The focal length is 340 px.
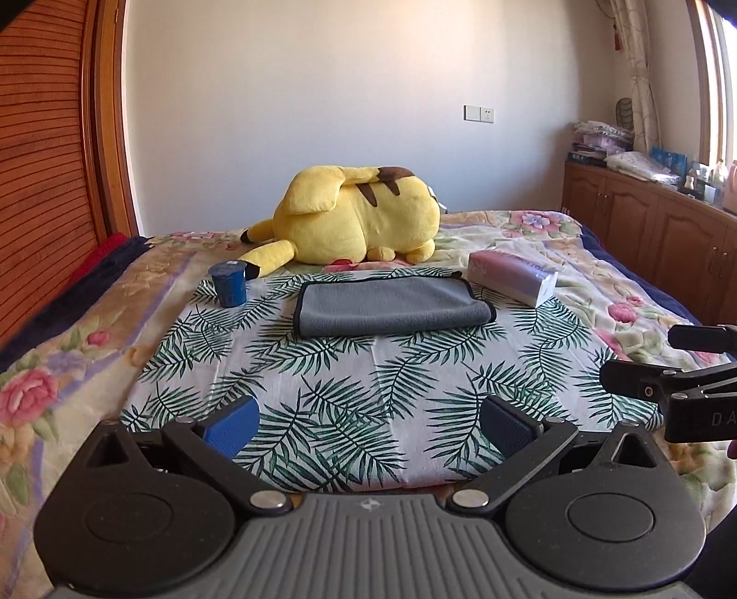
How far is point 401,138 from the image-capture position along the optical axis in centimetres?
156.2

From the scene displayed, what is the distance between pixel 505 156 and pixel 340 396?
1.76 metres

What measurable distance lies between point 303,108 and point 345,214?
112.1 cm

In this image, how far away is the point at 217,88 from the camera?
1309mm

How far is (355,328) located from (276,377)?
13.3 cm

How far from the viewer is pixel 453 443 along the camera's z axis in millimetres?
299

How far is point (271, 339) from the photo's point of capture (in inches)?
18.39

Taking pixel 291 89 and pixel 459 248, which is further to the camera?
pixel 291 89

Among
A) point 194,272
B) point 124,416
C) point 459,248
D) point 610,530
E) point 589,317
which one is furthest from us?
point 459,248

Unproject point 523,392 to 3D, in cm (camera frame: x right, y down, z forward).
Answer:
(17.5, 8.4, 36.4)

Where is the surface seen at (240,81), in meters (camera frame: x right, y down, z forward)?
(-0.654, -1.186, 1.310)

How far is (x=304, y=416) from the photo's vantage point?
0.34 m

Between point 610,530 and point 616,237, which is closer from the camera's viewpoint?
point 610,530

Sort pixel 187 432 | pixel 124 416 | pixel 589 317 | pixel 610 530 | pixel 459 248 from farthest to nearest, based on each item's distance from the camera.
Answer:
1. pixel 459 248
2. pixel 589 317
3. pixel 124 416
4. pixel 187 432
5. pixel 610 530

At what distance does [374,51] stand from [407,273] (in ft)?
4.57

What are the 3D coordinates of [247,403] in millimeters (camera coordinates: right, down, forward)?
(-49, 33, 126)

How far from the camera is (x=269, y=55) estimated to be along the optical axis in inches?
49.64

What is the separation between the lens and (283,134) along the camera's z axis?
4.908ft

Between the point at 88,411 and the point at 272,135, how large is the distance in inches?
61.62

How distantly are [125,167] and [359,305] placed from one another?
5.734ft

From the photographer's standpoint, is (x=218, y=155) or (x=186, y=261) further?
(x=218, y=155)

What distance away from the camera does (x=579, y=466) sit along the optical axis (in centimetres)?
8.2

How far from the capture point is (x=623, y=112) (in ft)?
4.43
